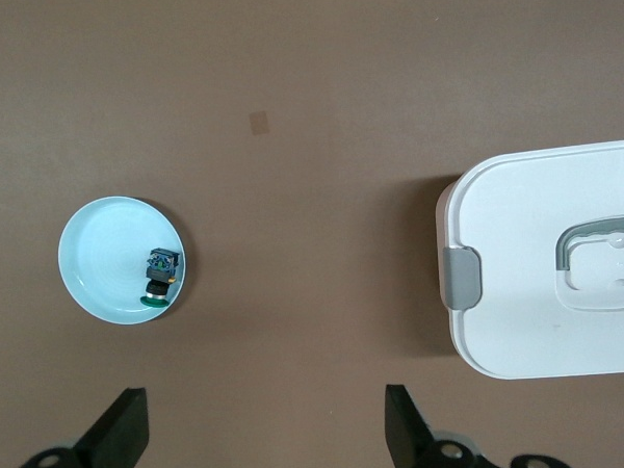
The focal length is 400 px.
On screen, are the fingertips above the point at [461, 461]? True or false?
True
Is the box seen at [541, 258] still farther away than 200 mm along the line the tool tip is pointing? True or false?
True
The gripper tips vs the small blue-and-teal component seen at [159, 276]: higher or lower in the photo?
Lower
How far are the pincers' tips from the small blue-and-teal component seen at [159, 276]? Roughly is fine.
0.43 m
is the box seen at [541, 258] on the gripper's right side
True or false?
True
